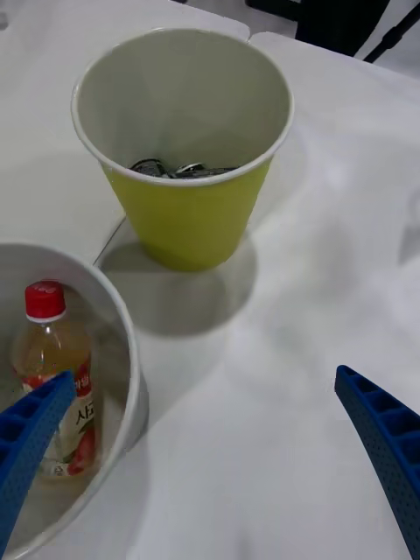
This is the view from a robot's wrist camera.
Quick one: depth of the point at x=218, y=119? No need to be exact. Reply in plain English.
Approximately 43cm.

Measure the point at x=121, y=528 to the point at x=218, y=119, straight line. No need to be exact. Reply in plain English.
Around 49cm, point to point.

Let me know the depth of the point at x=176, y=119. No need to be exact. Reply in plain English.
Estimated at 44cm.

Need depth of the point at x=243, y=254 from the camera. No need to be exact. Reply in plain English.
I'd estimate 51cm.

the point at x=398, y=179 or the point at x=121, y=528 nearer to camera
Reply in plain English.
The point at x=121, y=528 is closer to the camera.

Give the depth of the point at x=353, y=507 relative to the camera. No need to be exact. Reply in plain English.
Depth: 39cm.

